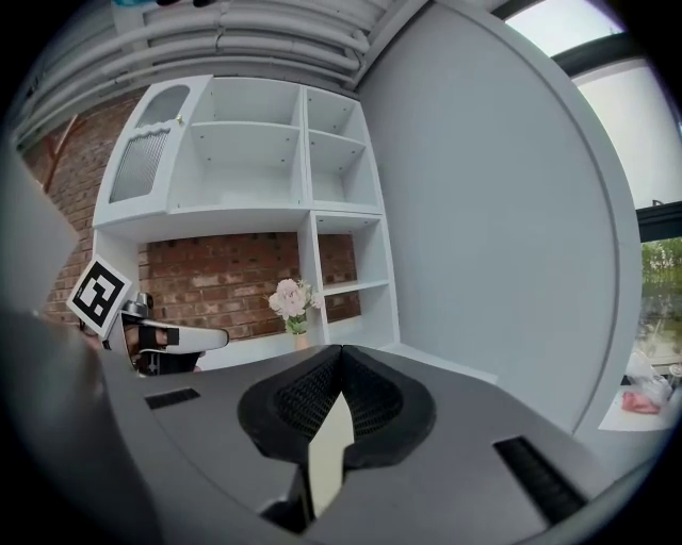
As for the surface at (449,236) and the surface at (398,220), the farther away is the surface at (398,220).
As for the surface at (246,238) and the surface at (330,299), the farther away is the surface at (330,299).
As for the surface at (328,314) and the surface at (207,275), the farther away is the surface at (328,314).
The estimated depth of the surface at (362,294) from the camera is 73.3 cm.
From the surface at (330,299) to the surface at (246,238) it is 49.3 cm.
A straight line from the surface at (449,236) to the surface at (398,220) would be 31.4 cm long.
